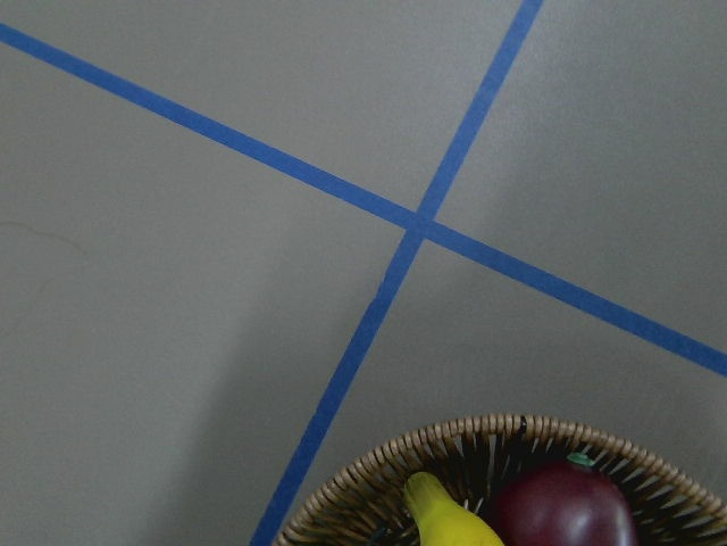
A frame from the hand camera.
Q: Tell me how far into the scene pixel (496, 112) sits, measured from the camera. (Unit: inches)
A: about 10.5 inches
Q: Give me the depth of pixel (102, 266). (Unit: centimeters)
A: about 27.7 centimeters
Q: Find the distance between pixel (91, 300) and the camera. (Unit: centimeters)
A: about 27.5 centimeters
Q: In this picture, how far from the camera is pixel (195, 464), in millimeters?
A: about 262 millimeters
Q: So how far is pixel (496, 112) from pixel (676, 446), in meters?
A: about 0.181 meters
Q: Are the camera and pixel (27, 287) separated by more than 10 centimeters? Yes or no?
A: yes
